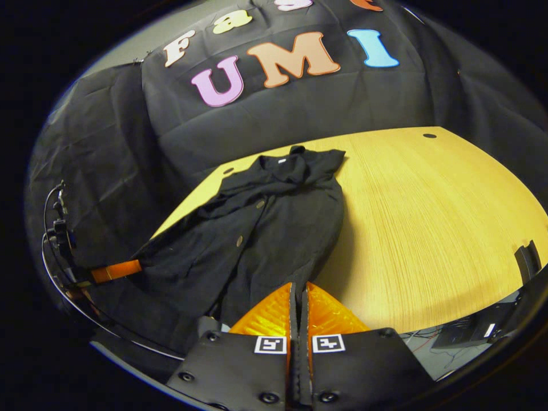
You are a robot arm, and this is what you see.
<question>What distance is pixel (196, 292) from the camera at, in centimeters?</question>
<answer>Roughly 24.8 centimeters.</answer>
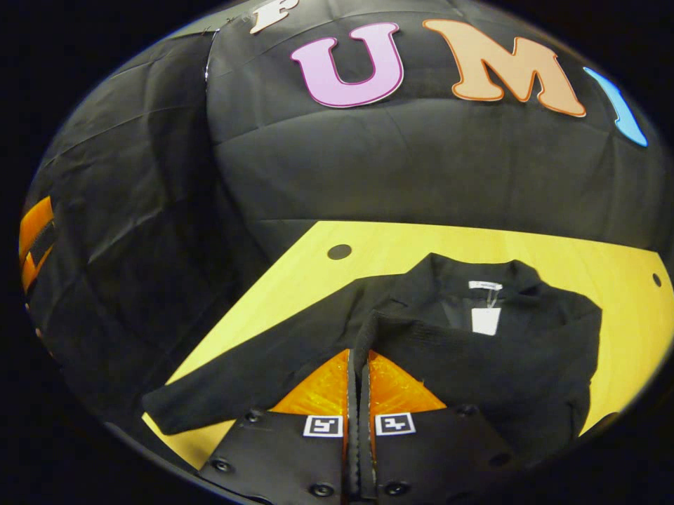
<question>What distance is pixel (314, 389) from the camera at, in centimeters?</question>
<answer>Roughly 8.7 centimeters.</answer>
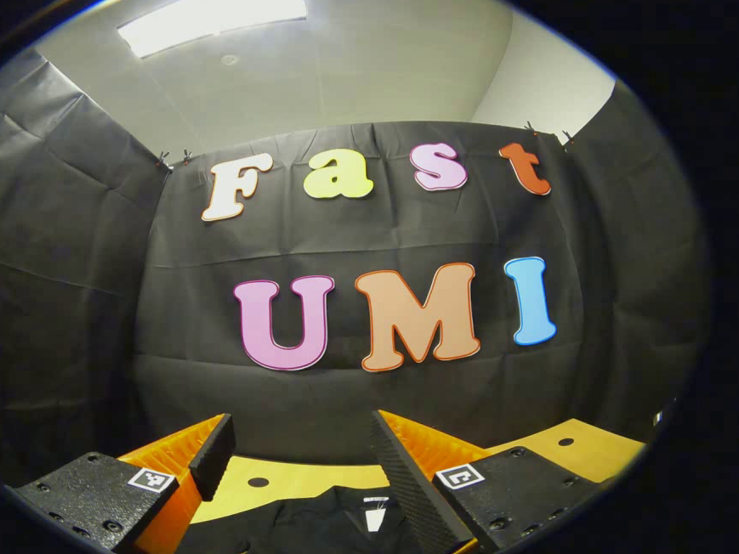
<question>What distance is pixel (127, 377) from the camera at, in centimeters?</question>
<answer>Roughly 58.0 centimeters.</answer>
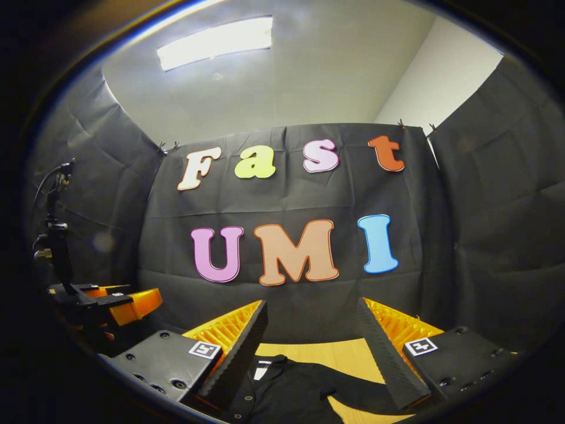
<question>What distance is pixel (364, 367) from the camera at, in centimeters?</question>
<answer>Roughly 37.0 centimeters.</answer>
